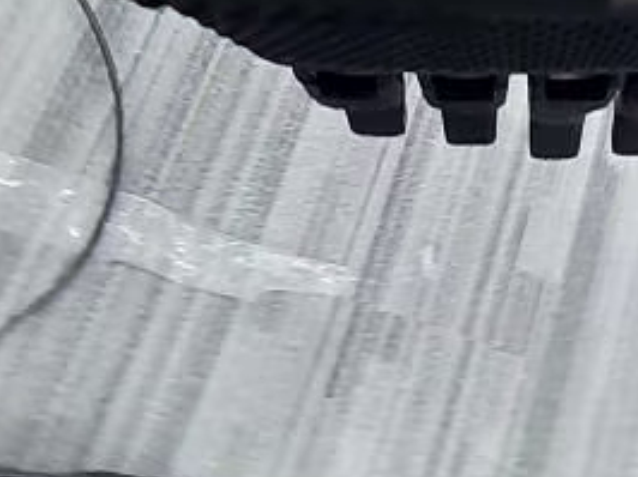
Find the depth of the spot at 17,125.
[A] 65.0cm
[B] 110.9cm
[A] 65.0cm
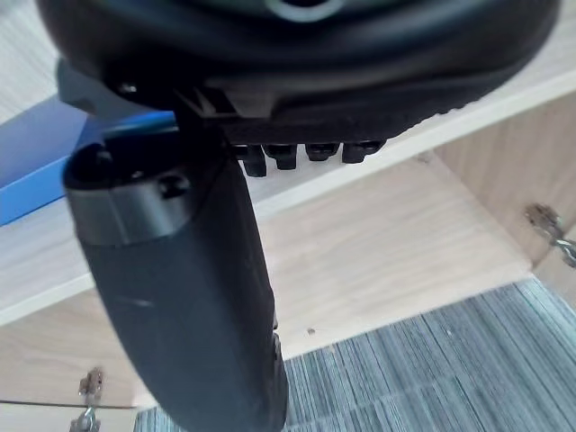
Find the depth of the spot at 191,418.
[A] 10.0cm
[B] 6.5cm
[B] 6.5cm
